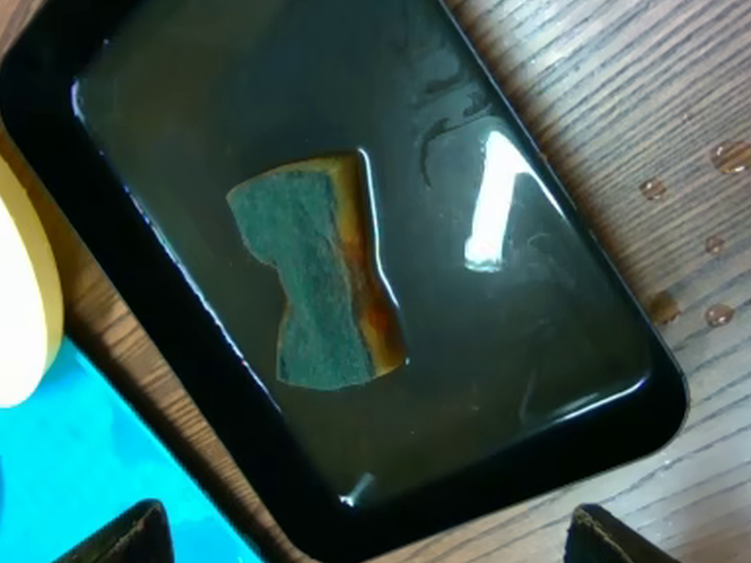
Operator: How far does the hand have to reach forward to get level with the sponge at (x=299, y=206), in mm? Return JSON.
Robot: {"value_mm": 176}
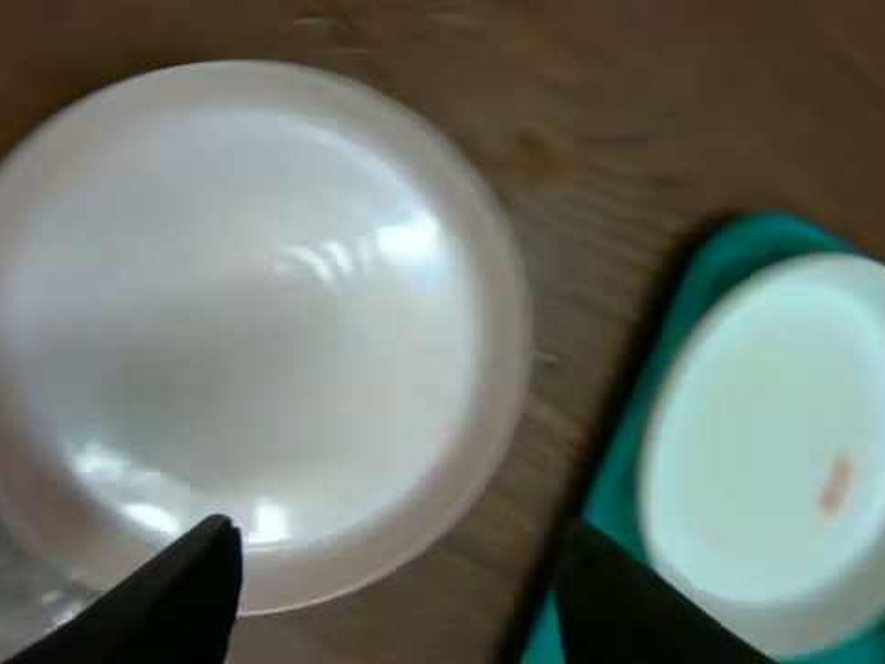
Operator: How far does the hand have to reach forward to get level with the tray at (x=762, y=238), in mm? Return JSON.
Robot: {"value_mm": 186}
